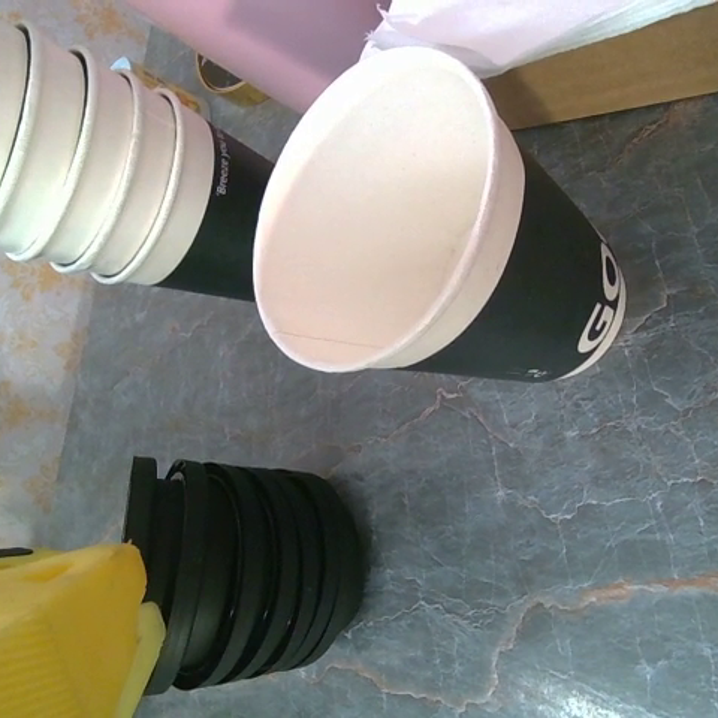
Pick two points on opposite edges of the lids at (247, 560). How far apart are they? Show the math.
Real size ≈ 8.4 cm
Edge pixels: (234, 467), (263, 673)
Size in the image = √((263 − 234)² + (673 − 467)²) = 208 px
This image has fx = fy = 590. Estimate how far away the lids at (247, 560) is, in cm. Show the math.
Depth = focal length × real size / size in the image = 590 × 8.4 / 208 = 23.8 cm
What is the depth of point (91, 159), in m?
0.205
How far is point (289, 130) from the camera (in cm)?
38.5
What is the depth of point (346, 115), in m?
0.173
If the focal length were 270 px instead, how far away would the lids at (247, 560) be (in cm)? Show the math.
Depth = focal length × real size / size in the image = 270 × 8.4 / 208 = 10.9 cm
